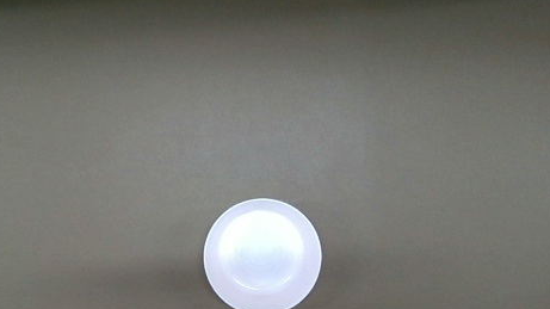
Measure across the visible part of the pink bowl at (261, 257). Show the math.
Real size ≈ 13.3 cm
Edges: (203, 257), (321, 257)
Size in pixels = 321 - 203 = 118 px
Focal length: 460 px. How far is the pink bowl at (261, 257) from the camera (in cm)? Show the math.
Distance from the camera = focal length × real size / size in pixels = 460 × 13.3 / 118 = 51.8 cm
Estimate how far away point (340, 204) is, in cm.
51.8
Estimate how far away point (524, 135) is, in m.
0.50
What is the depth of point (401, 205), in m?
0.51
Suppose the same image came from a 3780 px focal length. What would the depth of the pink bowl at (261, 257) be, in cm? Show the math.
Distance from the camera = focal length × real size / size in pixels = 3780 × 13.3 / 118 = 426.1 cm
